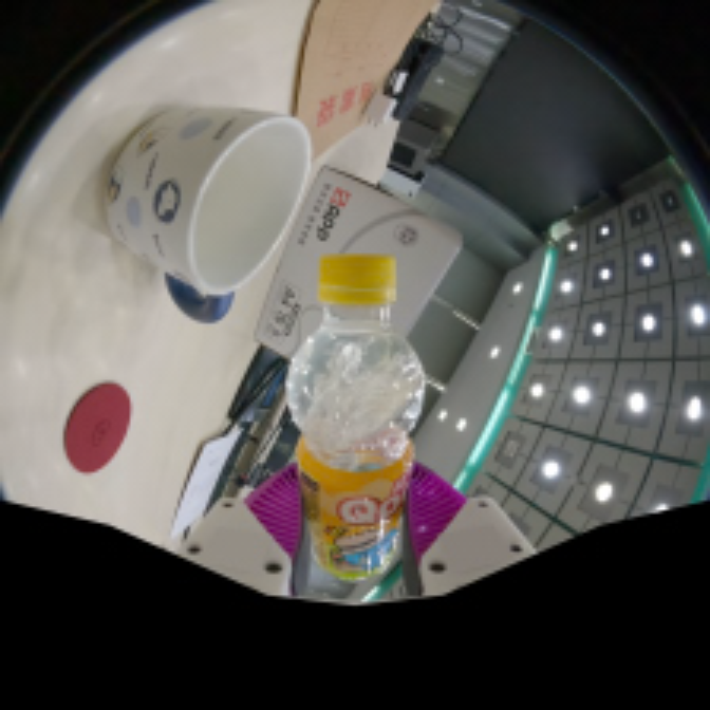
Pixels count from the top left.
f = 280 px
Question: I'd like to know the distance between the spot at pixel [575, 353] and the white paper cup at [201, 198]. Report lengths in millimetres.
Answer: 3219

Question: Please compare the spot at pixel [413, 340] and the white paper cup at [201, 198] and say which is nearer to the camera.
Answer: white paper cup at [201, 198]

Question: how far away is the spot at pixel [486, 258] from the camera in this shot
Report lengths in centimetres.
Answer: 472.5

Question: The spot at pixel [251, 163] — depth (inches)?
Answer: 5.2

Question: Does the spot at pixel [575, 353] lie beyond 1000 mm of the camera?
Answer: Yes.

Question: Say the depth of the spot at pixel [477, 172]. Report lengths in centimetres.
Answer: 313.8

